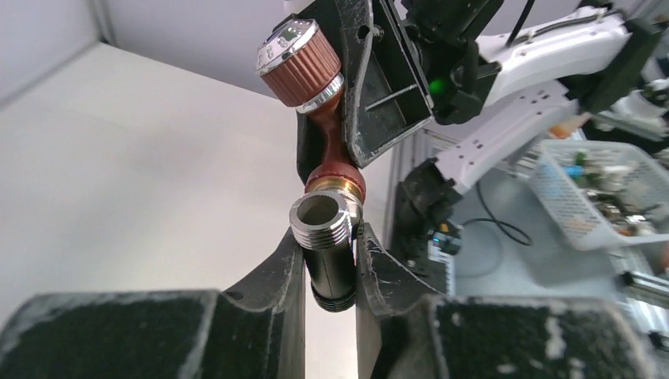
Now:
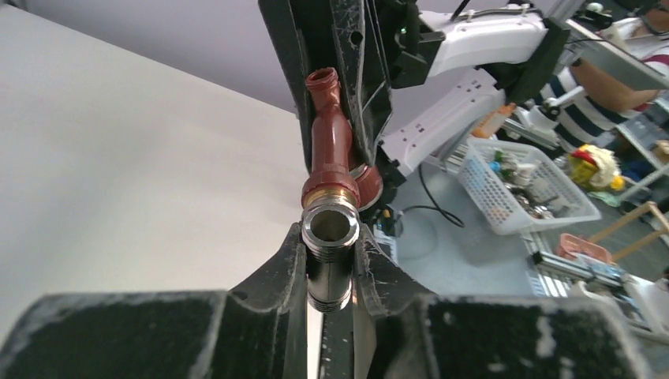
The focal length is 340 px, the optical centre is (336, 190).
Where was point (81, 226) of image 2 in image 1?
[150, 245]
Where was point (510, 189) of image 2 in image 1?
[594, 197]
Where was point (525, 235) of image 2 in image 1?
[612, 250]
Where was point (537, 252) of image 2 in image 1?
[628, 271]
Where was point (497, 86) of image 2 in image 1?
[569, 96]
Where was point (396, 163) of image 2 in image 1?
[451, 182]
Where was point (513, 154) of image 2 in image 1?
[600, 155]
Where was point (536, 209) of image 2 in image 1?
[629, 219]
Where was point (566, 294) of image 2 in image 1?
[667, 324]
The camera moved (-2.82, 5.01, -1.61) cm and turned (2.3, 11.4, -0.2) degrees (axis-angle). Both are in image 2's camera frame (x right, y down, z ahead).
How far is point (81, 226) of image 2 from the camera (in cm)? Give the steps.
In image 1: (150, 245)
Lens distortion: small
With the camera's turn undone = (150, 245) rotated by (-2.3, -11.4, 0.2) degrees = (48, 267)
Disparity in y = 267 - 226 = 41 px
Pixels from centre = 267 - 190 = 77 px
Depth = (focal length * move down - pixels from centre * move ahead) / disparity = (340 * 5.01 - 77 * (-1.61)) / 41 = (1703.4 - (-123.97)) / 41 = 1827.37 / 41 = 44.6 cm
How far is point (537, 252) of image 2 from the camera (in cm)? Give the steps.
In image 1: (628, 271)
Lens distortion: small
With the camera's turn undone = (628, 271) rotated by (-2.3, -11.4, 0.2) degrees = (528, 275)
Disparity in y = 275 - 252 = 23 px
Pixels from centre = 275 - 190 = 85 px
Depth = (focal length * move down - pixels from centre * move ahead) / disparity = (340 * 5.01 - 85 * (-1.61)) / 23 = (1703.4 - (-136.85)) / 23 = 1840.25 / 23 = 80.0 cm
